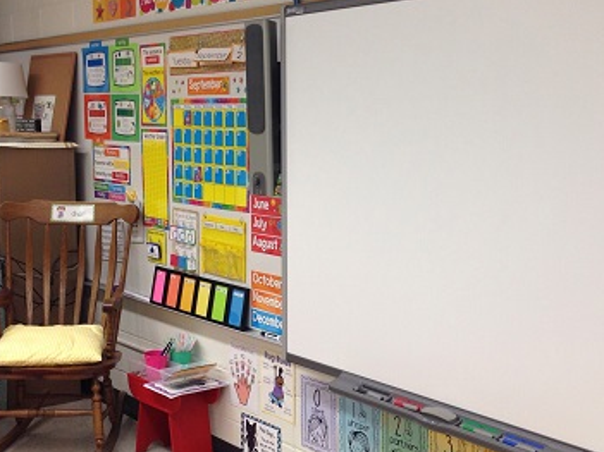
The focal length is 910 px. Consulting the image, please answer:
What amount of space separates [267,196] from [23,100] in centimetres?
228

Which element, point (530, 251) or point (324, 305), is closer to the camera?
point (530, 251)

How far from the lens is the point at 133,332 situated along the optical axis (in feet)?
14.3

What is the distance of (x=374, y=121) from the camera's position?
8.92 ft

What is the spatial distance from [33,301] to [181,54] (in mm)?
1421

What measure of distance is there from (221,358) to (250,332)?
1.02 ft

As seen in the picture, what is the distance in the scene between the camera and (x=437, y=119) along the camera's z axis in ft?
8.25

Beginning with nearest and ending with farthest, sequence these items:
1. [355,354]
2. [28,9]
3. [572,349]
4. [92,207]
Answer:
[572,349], [355,354], [92,207], [28,9]

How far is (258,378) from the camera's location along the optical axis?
11.6 ft

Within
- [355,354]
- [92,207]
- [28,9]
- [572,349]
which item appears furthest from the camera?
[28,9]

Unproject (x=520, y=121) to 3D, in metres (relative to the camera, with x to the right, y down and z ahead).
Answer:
(0.55, -0.26, 2.30)

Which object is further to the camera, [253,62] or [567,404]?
[253,62]

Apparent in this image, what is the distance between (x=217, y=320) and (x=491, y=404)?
1.45 metres

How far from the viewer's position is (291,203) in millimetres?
3075

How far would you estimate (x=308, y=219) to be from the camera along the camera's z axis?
119 inches

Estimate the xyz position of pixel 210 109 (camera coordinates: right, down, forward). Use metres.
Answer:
(-0.36, -0.46, 3.60)

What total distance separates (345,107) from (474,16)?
0.56 metres

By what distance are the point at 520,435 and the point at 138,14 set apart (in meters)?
2.55

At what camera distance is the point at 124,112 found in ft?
13.8

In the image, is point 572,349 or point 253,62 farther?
point 253,62

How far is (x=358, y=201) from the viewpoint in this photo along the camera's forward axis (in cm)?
280

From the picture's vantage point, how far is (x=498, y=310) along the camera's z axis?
241 centimetres

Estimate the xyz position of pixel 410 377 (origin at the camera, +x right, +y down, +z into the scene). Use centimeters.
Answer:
(32, 45, 269)
